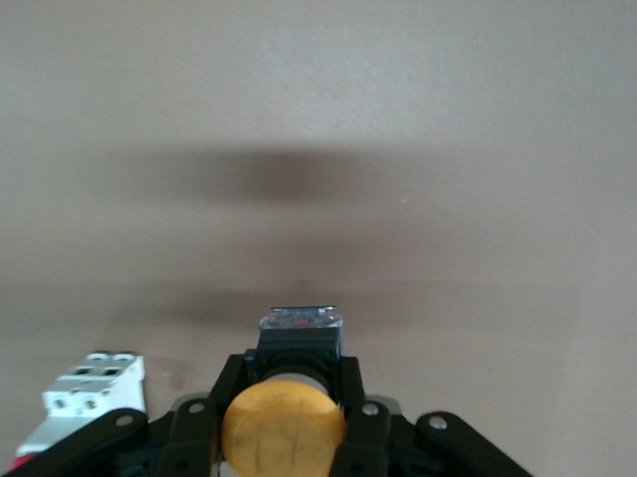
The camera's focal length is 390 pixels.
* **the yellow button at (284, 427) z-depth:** 11.1 centimetres
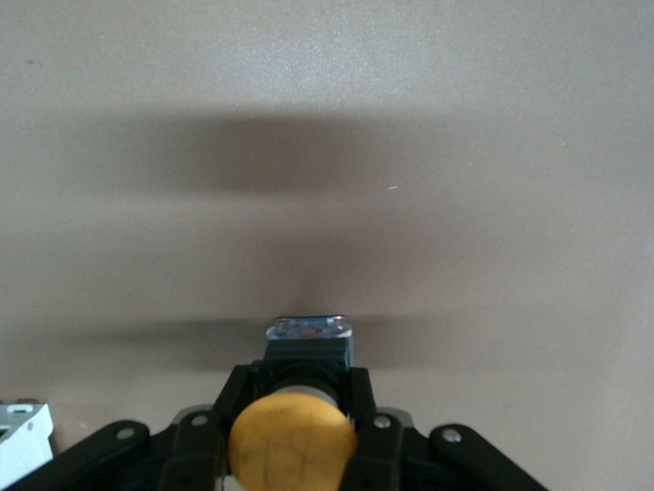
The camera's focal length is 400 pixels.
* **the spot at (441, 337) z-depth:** 18.9 centimetres
